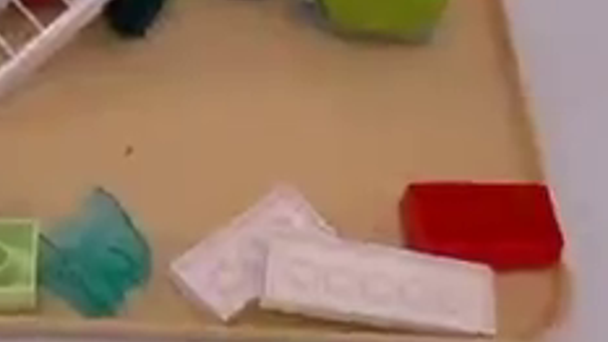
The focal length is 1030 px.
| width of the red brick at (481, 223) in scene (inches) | 1.4 |
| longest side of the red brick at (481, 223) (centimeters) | 6.8 |
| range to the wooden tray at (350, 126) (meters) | 0.483 |
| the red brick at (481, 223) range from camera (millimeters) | 436 |
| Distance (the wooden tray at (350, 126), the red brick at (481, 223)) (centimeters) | 8.4 |
